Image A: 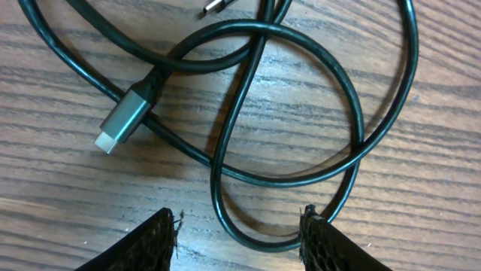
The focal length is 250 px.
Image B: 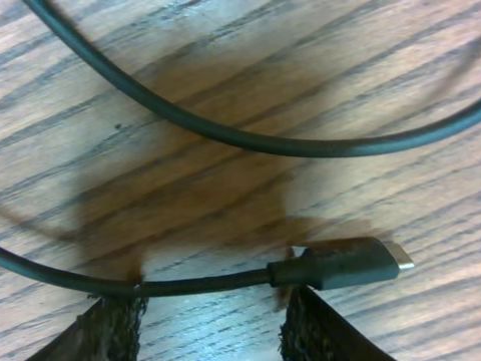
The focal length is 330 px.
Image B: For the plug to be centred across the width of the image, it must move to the left.
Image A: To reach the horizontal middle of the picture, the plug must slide right.
